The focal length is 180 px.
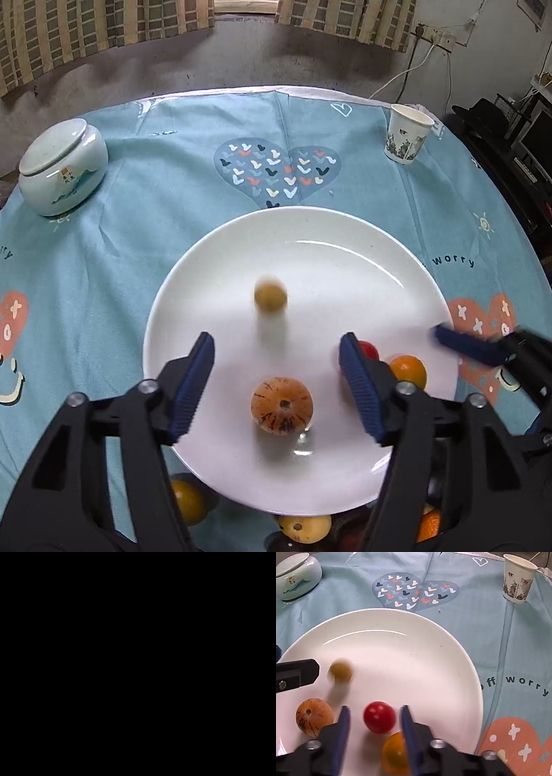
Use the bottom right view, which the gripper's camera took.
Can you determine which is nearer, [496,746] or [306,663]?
[306,663]

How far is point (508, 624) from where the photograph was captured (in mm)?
263

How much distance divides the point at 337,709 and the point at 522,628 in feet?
1.00

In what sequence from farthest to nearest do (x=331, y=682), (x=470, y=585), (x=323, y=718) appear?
(x=470, y=585) > (x=331, y=682) > (x=323, y=718)

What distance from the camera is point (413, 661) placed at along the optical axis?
0.720ft

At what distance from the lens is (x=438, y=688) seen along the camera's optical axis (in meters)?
0.20

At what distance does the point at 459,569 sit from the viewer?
0.35 m

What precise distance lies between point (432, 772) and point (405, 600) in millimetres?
285

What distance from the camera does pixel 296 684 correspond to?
3.71 inches

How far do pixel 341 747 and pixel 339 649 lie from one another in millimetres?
176

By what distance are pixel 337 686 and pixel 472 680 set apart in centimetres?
15.7

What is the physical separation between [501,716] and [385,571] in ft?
1.19

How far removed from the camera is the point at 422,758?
74mm

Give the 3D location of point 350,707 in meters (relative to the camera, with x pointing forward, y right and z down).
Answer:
(0.189, -0.071, 0.050)

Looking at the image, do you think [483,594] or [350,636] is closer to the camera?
[350,636]

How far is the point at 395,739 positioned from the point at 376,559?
0.43m

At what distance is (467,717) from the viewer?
0.16m

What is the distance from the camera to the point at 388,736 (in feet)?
0.56

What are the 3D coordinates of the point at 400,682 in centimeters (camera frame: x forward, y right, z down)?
(20.6, -1.5, 2.2)

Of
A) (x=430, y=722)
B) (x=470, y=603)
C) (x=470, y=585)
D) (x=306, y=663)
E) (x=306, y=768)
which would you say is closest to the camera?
(x=306, y=768)

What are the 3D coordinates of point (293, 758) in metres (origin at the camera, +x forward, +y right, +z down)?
(0.055, -0.049, 0.041)

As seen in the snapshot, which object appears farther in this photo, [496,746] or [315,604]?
[315,604]

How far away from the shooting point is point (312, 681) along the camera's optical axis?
11.3 centimetres
